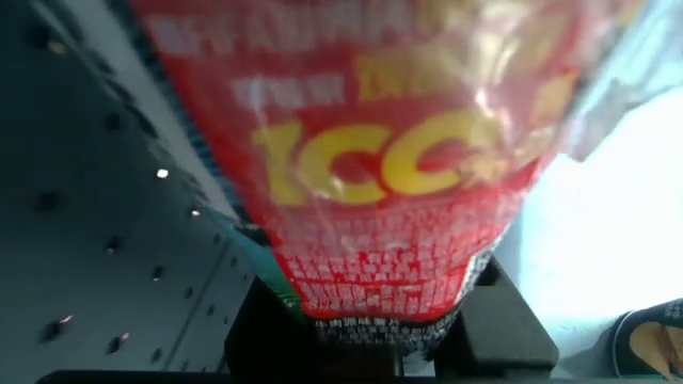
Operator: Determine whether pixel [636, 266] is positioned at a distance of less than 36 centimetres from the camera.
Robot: yes
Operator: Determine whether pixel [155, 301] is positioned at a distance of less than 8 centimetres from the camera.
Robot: no
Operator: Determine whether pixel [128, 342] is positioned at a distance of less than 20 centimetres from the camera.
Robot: yes
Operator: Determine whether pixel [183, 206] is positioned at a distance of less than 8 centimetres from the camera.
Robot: no
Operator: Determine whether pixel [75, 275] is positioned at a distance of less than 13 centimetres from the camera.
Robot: yes
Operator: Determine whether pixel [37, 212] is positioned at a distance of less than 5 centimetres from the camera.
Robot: no
